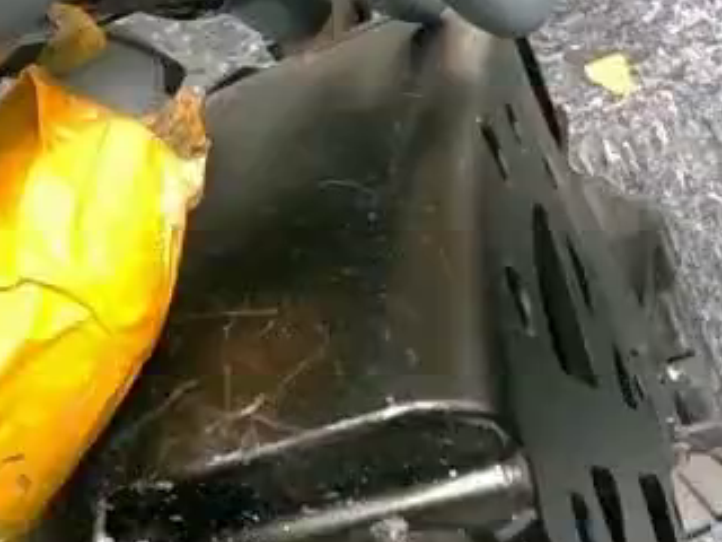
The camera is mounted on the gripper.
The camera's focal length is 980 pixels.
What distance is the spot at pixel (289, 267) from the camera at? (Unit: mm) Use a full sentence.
The z-distance from the camera to the spot at pixel (289, 267) is 99mm.
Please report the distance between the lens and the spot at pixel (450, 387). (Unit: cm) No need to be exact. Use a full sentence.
The camera is separated from the spot at pixel (450, 387) by 8cm.
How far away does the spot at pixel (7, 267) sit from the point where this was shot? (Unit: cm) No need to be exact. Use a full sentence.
The distance from the camera to the spot at pixel (7, 267) is 8cm.
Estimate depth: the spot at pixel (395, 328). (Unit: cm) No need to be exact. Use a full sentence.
The spot at pixel (395, 328) is at a depth of 9cm.
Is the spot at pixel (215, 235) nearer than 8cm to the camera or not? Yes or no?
No.
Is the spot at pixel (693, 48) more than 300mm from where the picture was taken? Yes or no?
Yes.
